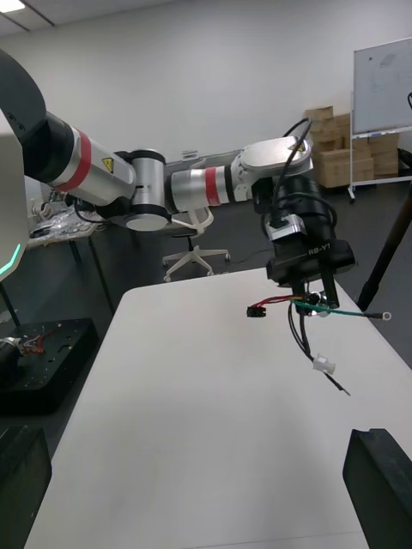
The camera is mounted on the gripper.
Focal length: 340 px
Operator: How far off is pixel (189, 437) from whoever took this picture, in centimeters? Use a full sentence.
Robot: From where the picture was taken, pixel (189, 437) is about 62.4 centimeters away.
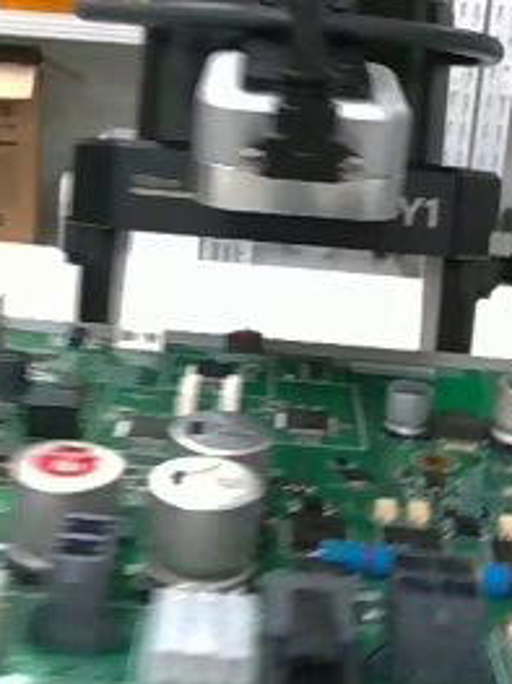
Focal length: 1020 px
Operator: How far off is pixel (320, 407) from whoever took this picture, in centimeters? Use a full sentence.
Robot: From where the picture was taken, pixel (320, 407) is about 26.0 centimeters away.
